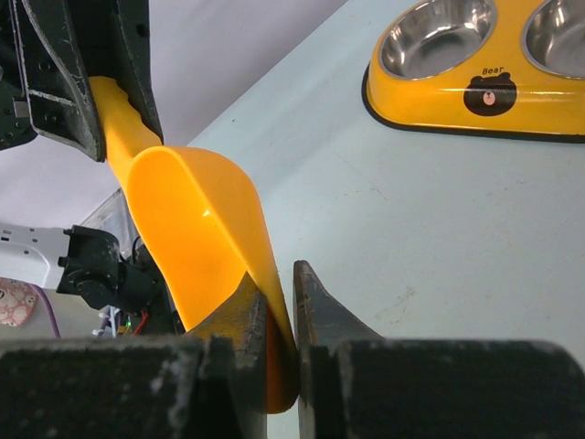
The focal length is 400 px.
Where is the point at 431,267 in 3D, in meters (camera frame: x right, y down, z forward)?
(0.138, 0.048, 0.392)

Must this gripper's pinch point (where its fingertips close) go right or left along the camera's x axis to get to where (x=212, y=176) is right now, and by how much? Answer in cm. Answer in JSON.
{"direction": "left", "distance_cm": 2.6}

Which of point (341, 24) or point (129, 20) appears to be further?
point (341, 24)

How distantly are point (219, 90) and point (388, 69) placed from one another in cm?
36.8

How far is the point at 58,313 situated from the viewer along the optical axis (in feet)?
2.332

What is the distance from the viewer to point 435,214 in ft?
1.369

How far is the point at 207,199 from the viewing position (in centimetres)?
13.5

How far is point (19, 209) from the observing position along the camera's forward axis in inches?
30.09

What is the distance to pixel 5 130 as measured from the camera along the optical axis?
0.313m

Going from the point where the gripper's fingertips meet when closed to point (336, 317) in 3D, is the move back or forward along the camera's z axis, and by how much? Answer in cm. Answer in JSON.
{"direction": "back", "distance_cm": 6.0}

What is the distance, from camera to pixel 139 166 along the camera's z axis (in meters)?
0.167

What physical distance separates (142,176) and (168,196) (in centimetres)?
1.4

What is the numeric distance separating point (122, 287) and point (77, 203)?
0.367 m

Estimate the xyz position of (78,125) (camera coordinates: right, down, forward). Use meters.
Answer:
(-0.119, -0.052, 0.215)

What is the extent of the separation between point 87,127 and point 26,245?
1.099ft

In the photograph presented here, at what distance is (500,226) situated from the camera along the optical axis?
37.6cm

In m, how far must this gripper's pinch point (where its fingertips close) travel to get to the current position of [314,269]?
0.318

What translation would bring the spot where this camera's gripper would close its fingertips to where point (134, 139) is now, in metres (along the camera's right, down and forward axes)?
(-0.075, -0.058, 0.044)

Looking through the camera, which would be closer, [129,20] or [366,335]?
[366,335]

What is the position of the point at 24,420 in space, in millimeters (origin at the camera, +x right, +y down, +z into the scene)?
(-21, 16, 30)

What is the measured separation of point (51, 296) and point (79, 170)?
0.252m

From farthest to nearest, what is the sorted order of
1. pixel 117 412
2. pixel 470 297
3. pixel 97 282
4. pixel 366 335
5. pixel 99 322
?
1. pixel 99 322
2. pixel 97 282
3. pixel 470 297
4. pixel 366 335
5. pixel 117 412

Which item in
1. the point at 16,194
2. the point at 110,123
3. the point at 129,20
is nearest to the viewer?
the point at 110,123

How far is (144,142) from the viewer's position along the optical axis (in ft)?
0.643

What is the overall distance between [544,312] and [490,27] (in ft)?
1.012

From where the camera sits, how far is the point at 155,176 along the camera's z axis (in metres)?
0.170

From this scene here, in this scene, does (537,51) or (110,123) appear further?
(537,51)
